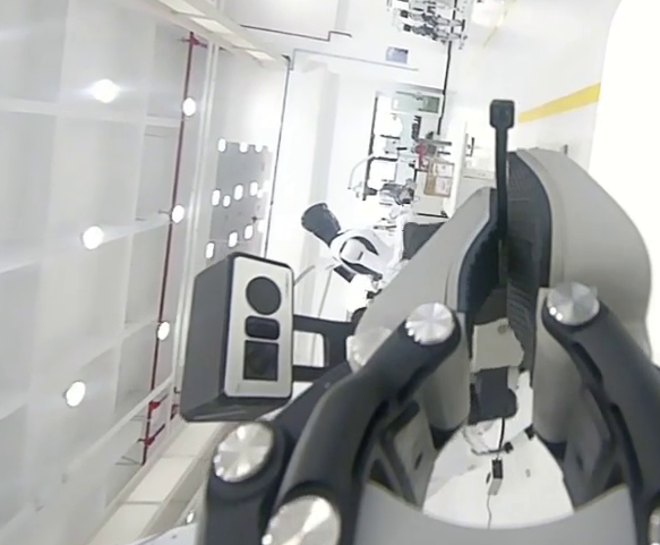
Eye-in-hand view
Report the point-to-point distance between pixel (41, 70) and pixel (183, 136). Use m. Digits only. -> 2.21
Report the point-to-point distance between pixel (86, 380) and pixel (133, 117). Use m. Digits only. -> 2.97
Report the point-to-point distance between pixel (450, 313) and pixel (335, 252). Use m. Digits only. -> 3.10
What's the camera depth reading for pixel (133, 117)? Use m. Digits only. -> 6.88
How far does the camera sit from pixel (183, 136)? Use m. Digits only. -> 7.89
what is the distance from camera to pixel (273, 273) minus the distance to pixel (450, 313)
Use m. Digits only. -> 0.18
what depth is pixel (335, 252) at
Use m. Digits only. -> 3.18
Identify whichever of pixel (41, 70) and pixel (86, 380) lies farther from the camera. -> pixel (86, 380)
